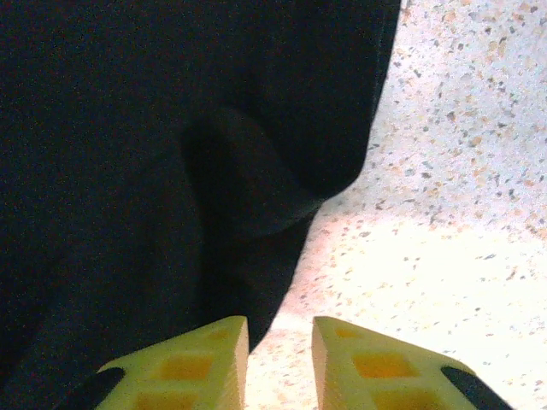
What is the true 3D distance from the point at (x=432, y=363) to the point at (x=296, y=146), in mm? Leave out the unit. 89
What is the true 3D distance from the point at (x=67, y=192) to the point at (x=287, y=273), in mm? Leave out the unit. 101
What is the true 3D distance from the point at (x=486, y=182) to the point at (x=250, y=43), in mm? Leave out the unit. 108
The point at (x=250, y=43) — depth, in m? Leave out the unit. 0.127
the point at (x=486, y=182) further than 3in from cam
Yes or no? yes
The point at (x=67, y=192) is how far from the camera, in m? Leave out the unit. 0.143
